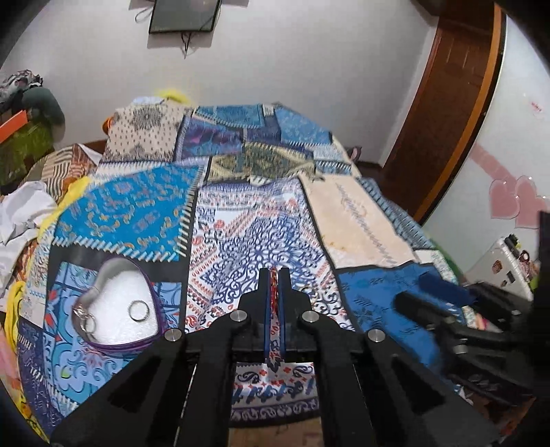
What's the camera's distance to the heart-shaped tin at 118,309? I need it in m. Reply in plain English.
Estimated at 0.145 metres.
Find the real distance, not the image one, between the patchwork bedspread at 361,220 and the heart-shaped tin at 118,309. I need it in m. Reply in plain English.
Around 0.355 metres, point to point.
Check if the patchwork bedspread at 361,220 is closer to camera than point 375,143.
Yes.
